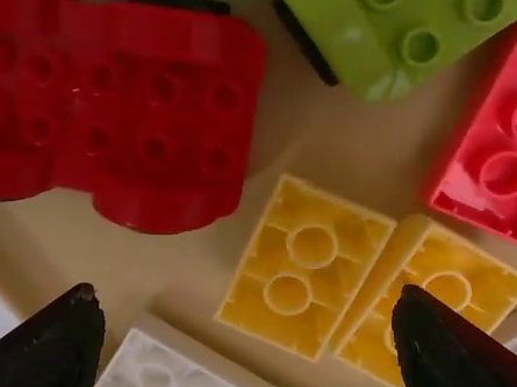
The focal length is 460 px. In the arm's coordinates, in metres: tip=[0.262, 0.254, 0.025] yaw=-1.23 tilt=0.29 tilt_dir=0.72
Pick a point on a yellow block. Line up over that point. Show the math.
Yellow block: pixel (315, 246)
Spot straight below the gripper: (258, 248)
Error right in the image ≈ 0.016 m
Error up in the image ≈ 0.001 m
Image right, in the arm's axes = (cos(yaw), sin(yaw)) = (cos(-1.23), sin(-1.23)) = (0.334, -0.942)
Image up, in the arm's axes = (-sin(yaw), cos(yaw)) = (0.942, 0.334)
Move = error right · image right + error up · image up = 0.016 · (0.334, -0.942) + 0.001 · (0.942, 0.334) = (0.006, -0.015) m
Target = tip + move = (0.262, 0.254) + (0.006, -0.015) = (0.268, 0.239) m
Distance to move = √(0.006² + (-0.015)²) = 0.016 m
Lined up to begin with (within 0.02 m)? 0.016 < 0.02, so yes
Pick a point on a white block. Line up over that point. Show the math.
White block: pixel (162, 377)
Spot straight below the gripper: (258, 248)
Error right in the image ≈ -0.034 m
Error up in the image ≈ -0.054 m
Image right, in the arm's axes = (cos(yaw), sin(yaw)) = (cos(-1.23), sin(-1.23)) = (0.334, -0.942)
Image up, in the arm's axes = (-sin(yaw), cos(yaw)) = (0.942, 0.334)
Move = error right · image right + error up · image up = -0.034 · (0.334, -0.942) + (-0.054) · (0.942, 0.334) = (-0.062, 0.014) m
Target = tip + move = (0.262, 0.254) + (-0.062, 0.014) = (0.200, 0.268) m
Distance to move = √((-0.062)² + 0.014²) = 0.064 m
Lined up to begin with (within 0.02 m)? 0.064 ≥ 0.02, so no
